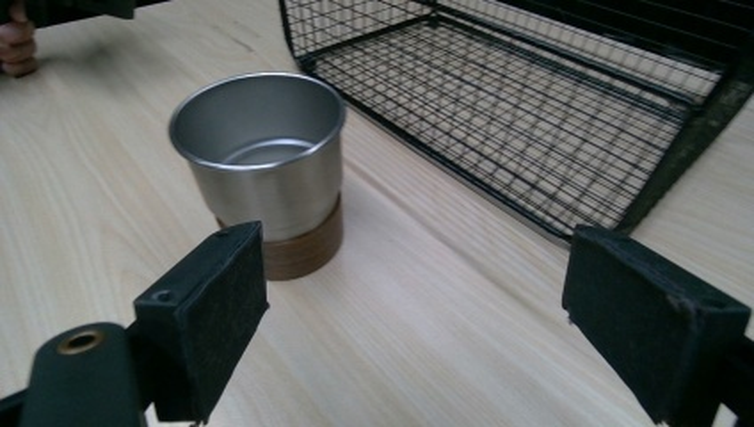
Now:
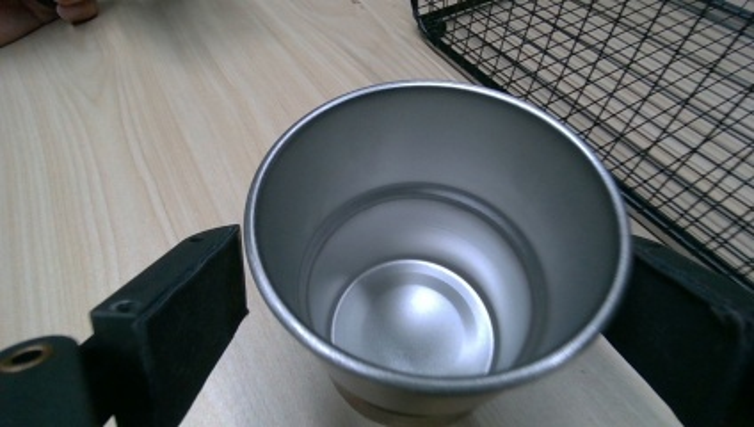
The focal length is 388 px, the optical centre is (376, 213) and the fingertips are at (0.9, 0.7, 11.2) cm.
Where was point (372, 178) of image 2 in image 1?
[245, 131]
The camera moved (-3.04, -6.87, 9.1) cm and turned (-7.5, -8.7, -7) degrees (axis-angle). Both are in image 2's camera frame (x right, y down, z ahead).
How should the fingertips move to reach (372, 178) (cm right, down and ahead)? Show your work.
In image 1: (245, 131)
Lens distortion: small
Corrected for the turn = (245, 131) rotated by (7.5, 8.7, 7) degrees = (318, 68)
Parallax in y = 68 - 178 = -110 px
Pixels from centre = 68 - 213 = -145 px
Depth = (focal length * move down - pixels from centre * move ahead) / parallax = (388 * (-6.87) - (-145) * 9.1) / (-110) = (-2665.56 - (-1319.5)) / (-110) = -1346.06 / (-110) = 12.2 cm
Right of the camera = (x - centre x) * depth / focal length = (372 - 376) * 12.2 / 388 = -0.1 cm
Down from the camera = (y - centre y) * depth / focal length = (178 - 213) * 12.2 / 388 = -1.1 cm
Offset = (right, down, depth) - fingertips = (-0.1, -1.1, 12.2) - (0.9, 0.7, 11.2) = (-1.0, -1.8, 1.0) cm
Between the fingers? no
